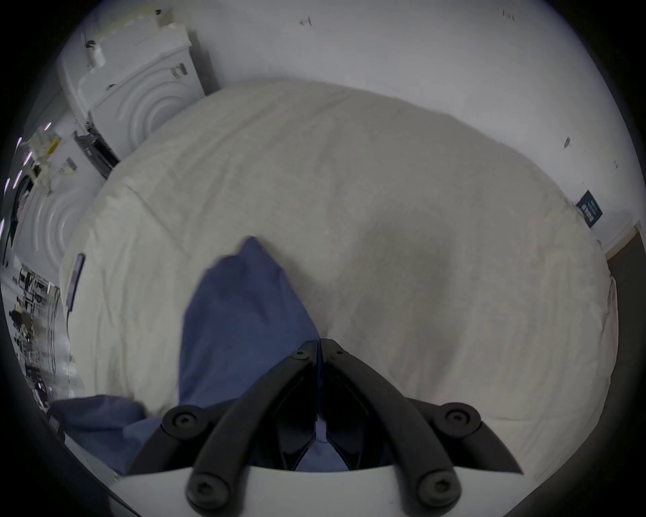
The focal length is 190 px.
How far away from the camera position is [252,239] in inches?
8.34

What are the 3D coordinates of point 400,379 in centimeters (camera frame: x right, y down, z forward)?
(7.5, 11.7, 15.2)

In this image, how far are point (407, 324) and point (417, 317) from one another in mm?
13

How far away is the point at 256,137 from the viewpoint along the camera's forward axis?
0.317 meters

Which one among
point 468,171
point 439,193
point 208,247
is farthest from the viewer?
point 468,171

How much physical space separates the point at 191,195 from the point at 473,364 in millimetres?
458

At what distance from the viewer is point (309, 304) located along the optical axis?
18.6 cm

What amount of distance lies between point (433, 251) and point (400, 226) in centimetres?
5.1

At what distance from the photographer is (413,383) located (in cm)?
14.9

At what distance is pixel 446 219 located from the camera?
224 mm

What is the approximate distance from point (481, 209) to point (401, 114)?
320 mm

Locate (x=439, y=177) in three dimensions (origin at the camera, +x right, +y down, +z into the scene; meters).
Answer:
(0.191, -0.134, 0.259)

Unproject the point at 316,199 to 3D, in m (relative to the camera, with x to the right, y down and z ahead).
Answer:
(-0.009, -0.077, 0.239)

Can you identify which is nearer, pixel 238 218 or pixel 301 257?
pixel 301 257

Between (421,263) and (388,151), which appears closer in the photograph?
(421,263)

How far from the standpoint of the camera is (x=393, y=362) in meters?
0.160

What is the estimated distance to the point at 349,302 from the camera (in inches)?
7.30

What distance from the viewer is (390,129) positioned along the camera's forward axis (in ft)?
1.066

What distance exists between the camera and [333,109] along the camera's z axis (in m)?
0.367

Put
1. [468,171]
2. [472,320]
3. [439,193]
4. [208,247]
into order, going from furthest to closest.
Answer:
[468,171] > [439,193] > [208,247] > [472,320]

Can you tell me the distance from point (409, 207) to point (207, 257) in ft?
0.880

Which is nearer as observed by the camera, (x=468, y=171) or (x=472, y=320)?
(x=472, y=320)

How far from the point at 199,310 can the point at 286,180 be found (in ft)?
0.672
